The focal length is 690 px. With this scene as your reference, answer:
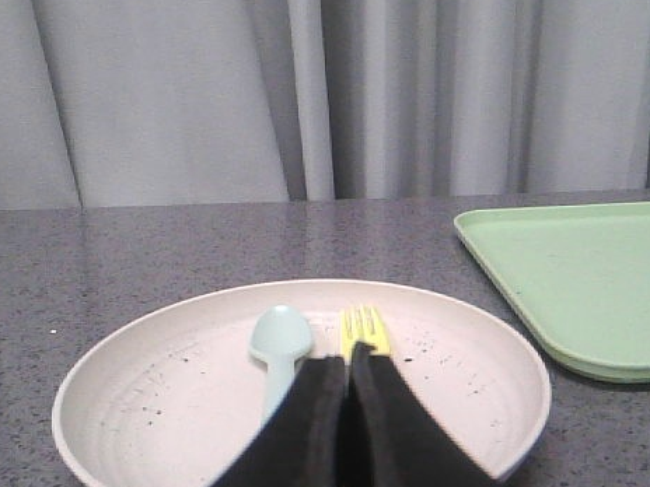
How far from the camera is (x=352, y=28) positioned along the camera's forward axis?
0.61 metres

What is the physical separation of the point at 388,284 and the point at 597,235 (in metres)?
0.23

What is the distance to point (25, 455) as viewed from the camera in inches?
11.32

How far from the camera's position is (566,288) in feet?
1.41

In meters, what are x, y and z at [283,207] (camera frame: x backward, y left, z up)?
(-0.641, 0.038, 0.033)

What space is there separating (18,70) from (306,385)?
1.912ft

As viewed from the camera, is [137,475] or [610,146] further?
[610,146]

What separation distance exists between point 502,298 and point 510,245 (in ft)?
0.32

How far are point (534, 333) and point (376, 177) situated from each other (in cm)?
32.3

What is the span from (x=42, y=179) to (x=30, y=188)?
0.01m

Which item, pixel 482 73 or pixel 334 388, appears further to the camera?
pixel 482 73

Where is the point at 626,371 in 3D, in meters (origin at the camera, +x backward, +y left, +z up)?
(-0.310, -0.137, -0.058)

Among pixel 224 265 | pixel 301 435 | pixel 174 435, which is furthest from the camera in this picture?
pixel 224 265

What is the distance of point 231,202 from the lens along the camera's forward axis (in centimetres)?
66.2

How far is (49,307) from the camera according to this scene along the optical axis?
0.43 meters

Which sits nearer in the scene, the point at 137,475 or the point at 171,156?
the point at 137,475

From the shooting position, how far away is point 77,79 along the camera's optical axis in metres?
0.61

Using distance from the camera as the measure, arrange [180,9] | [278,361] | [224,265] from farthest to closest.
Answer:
[180,9]
[224,265]
[278,361]

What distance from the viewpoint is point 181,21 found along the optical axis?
59.3cm

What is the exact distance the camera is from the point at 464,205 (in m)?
0.64

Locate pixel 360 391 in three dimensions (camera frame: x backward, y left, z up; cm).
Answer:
(-10.8, -0.6, -2.3)

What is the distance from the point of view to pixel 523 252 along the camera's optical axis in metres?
0.49

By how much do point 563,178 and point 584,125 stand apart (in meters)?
0.05
